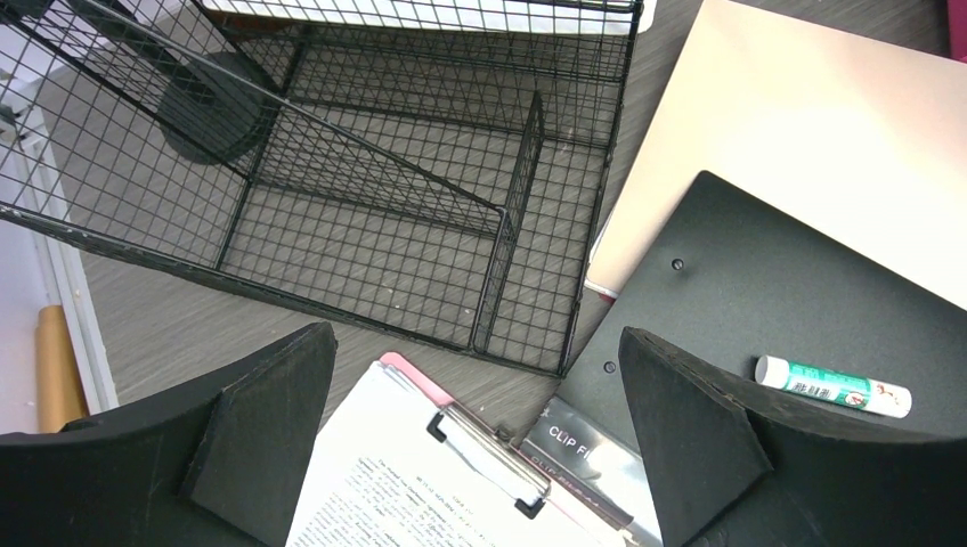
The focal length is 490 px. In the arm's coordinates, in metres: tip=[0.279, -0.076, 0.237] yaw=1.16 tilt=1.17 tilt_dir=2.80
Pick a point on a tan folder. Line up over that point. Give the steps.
Tan folder: pixel (817, 113)
Where the gripper would land: (524, 385)
Error right in the picture ≈ 0.219 m
Error up in the picture ≈ 0.187 m
Picture right, in the arm's axes = (cos(yaw), sin(yaw)) = (cos(1.16), sin(1.16)) = (0.399, 0.917)
Picture up, in the arm's axes = (-sin(yaw), cos(yaw)) = (-0.917, 0.399)
Move = error right × picture right + error up × picture up = 0.219 × (0.399, 0.917) + 0.187 × (-0.917, 0.399) = (-0.084, 0.275) m
New position = tip + move = (0.279, -0.076) + (-0.084, 0.275) = (0.195, 0.199) m
Distance to move = √((-0.084)² + 0.275²) = 0.288 m
Lined up before the move (within 0.02 m)? 0.288 ≥ 0.02, so no
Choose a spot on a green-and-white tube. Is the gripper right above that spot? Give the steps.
Green-and-white tube: pixel (864, 393)
Where the gripper would land: (524, 385)
Error right in the picture ≈ 0.210 m
Error up in the picture ≈ -0.010 m
Picture right, in the arm's axes = (cos(yaw), sin(yaw)) = (cos(1.16), sin(1.16)) = (0.399, 0.917)
Picture up, in the arm's axes = (-sin(yaw), cos(yaw)) = (-0.917, 0.399)
Move = error right × picture right + error up × picture up = 0.210 × (0.399, 0.917) + (-0.010) × (-0.917, 0.399) = (0.093, 0.189) m
New position = tip + move = (0.279, -0.076) + (0.093, 0.189) = (0.372, 0.113) m
Distance to move = √(0.093² + 0.189²) = 0.211 m
Lined up (within 0.02 m)? 0.211 ≥ 0.02, so no
